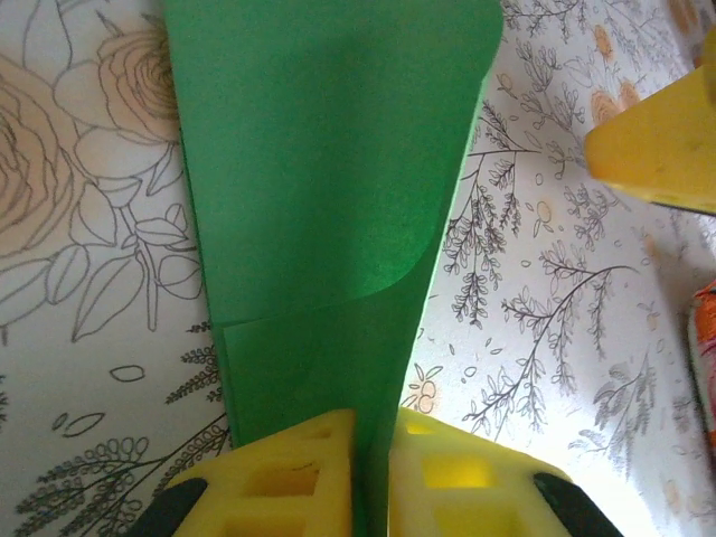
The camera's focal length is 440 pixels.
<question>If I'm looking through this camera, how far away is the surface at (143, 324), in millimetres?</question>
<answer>about 82 mm</answer>
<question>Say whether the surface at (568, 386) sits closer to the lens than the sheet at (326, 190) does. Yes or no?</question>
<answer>no</answer>
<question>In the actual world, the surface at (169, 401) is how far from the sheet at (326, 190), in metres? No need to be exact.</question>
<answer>about 0.05 m</answer>
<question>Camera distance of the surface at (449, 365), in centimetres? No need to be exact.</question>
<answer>about 13 cm</answer>
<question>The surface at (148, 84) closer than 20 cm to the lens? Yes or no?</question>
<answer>yes</answer>
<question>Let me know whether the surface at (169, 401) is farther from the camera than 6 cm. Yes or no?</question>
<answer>yes</answer>
